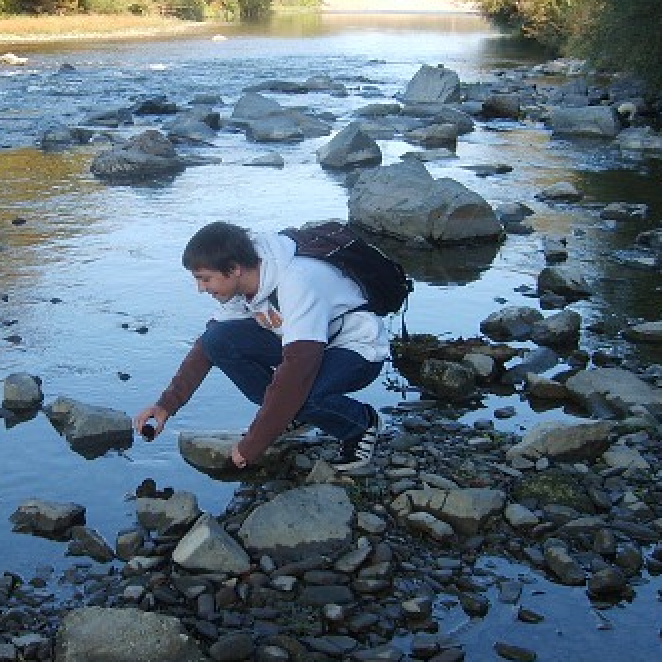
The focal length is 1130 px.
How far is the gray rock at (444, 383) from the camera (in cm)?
721.1
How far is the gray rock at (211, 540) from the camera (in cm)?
492.6
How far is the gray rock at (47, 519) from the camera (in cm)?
536.3
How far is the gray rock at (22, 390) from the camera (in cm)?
693.0
